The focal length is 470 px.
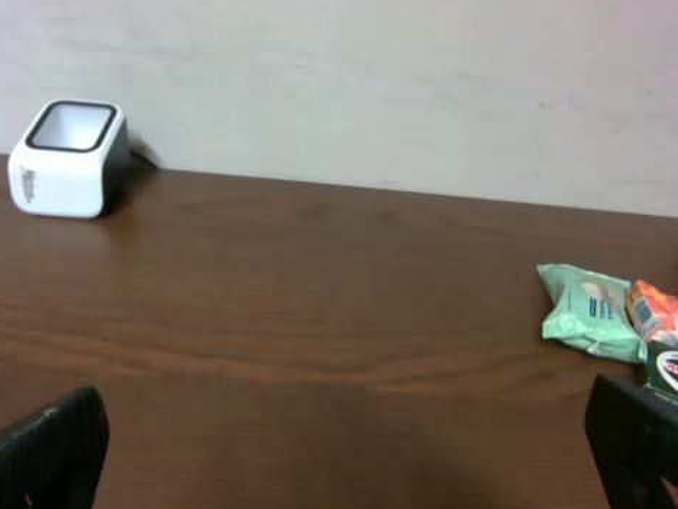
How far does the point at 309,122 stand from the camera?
571mm

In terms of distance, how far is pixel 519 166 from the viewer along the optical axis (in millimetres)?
604

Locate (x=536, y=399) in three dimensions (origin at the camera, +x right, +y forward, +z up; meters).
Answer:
(0.139, 0.330, -0.102)

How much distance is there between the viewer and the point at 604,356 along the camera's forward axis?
0.370 metres

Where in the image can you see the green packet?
(590, 309)

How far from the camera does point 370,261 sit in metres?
0.461

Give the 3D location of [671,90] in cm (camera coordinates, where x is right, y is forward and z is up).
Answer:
(39.8, 55.8, 19.6)

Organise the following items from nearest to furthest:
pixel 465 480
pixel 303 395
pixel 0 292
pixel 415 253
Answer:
pixel 465 480
pixel 303 395
pixel 0 292
pixel 415 253

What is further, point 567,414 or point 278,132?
point 278,132

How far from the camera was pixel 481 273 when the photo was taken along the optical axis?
1.539 ft

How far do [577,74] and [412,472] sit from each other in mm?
496

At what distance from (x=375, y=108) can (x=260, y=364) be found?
1.175 ft

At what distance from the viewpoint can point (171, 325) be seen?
1.154ft

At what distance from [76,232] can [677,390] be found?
1.656 feet

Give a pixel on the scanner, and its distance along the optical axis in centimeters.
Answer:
(68, 158), 43.9 centimeters

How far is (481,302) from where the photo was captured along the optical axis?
42.4cm

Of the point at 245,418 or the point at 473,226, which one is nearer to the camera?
the point at 245,418

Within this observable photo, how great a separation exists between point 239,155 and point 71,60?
0.214 metres

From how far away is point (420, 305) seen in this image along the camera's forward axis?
0.412 metres
